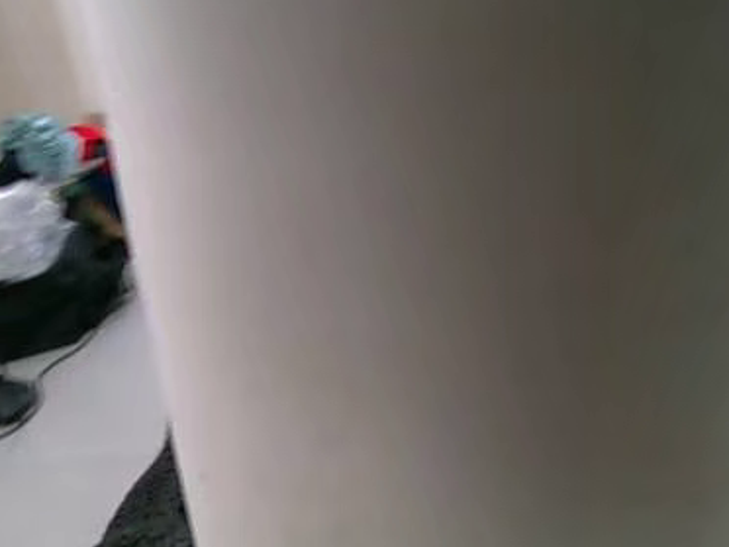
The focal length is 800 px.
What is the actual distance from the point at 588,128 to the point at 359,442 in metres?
0.024

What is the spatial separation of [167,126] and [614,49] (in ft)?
0.090

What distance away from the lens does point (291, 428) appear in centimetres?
5.3

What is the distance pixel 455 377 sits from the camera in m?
0.049

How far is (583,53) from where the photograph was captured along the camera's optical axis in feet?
0.142

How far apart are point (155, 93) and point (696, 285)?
0.035 meters

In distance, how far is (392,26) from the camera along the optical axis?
4.4cm

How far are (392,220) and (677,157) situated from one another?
1.6cm

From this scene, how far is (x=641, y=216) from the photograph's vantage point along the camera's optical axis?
0.045 metres

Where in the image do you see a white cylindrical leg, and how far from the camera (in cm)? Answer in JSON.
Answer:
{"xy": [528, 291], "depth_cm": 4.7}

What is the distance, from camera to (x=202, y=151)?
5.0 cm

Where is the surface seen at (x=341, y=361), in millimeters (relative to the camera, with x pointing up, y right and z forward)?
(-6, -1, 50)

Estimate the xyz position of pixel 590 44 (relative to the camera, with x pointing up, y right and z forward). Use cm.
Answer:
(1.2, 1.2, 4.3)

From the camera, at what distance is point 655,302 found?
0.047 m

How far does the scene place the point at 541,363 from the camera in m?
0.048
